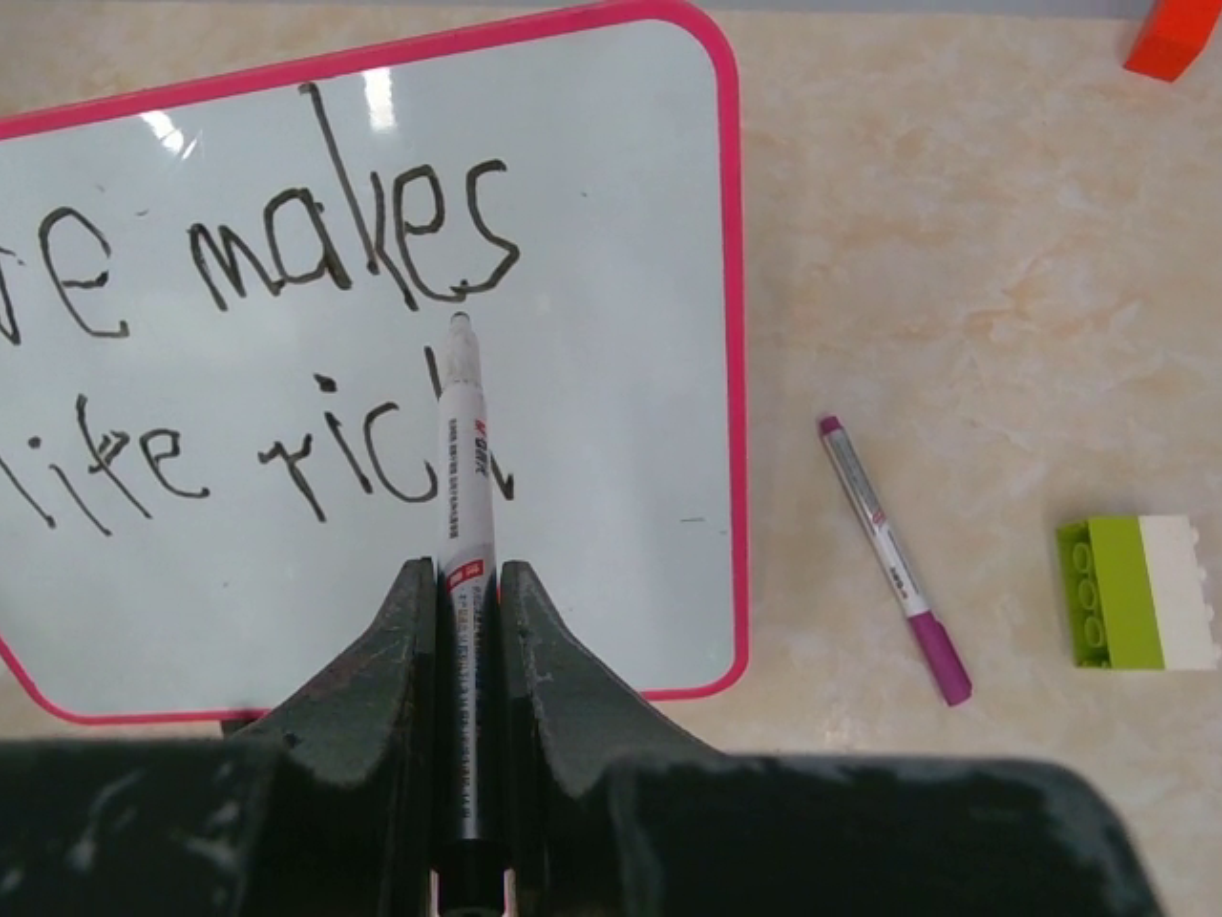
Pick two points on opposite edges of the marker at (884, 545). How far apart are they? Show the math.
Physical size ≈ 14.1 cm
Opposite edges: (821, 418), (962, 700)
Size in the image = √((962 - 821)² + (700 - 418)²) = 315 px
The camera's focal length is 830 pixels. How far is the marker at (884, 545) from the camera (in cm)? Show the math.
Distance from the camera = focal length · physical size / size in the image = 830 · 14.1 / 315 = 37.2 cm
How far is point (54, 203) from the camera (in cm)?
26.5
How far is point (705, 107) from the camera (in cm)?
22.7
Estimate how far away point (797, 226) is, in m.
0.43
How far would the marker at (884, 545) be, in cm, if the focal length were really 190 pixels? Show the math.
Distance from the camera = focal length · physical size / size in the image = 190 · 14.1 / 315 = 8.5 cm
